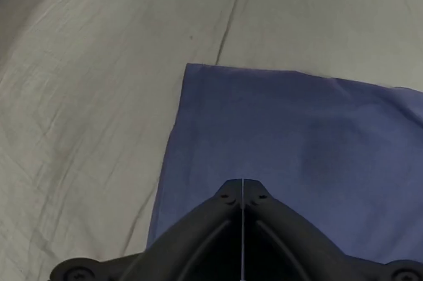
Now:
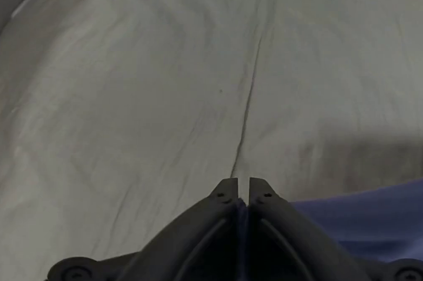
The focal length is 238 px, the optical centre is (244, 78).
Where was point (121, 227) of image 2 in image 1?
[71, 182]
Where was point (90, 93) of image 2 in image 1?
[61, 48]
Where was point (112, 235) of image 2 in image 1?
[62, 191]
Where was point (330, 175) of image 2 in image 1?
[319, 127]
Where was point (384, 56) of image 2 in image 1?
[383, 6]
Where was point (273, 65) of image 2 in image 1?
[253, 10]
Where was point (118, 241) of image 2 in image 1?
[66, 198]
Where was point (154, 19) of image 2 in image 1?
out of view
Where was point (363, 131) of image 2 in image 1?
[360, 80]
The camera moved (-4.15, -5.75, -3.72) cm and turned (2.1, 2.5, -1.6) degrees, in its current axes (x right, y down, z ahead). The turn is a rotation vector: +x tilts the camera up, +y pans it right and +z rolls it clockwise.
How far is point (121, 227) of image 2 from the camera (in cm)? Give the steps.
In image 1: (71, 182)
Lens distortion: too large to triangulate
Depth ≈ 19.5 cm
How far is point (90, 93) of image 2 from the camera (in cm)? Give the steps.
In image 1: (61, 48)
Lens distortion: too large to triangulate
Depth ≈ 27.9 cm
